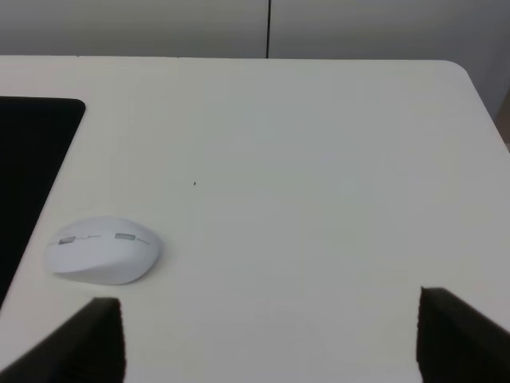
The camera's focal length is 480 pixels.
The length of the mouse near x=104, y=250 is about 3.5 in.
